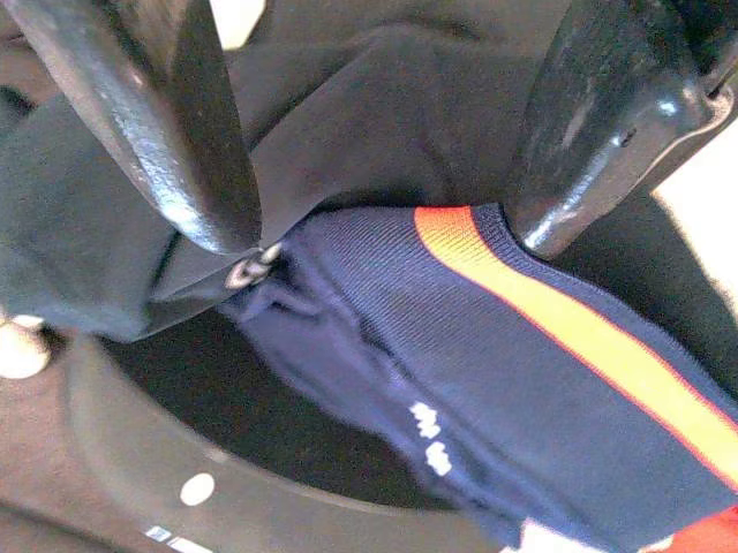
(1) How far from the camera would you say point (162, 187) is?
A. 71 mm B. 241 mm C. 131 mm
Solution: A
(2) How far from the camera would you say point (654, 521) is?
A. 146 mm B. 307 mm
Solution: A
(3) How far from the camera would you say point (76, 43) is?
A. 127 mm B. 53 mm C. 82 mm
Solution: B
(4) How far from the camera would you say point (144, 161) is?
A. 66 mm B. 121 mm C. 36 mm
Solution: A
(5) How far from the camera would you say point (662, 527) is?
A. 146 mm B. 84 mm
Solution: A
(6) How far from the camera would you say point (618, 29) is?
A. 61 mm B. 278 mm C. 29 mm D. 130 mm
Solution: A
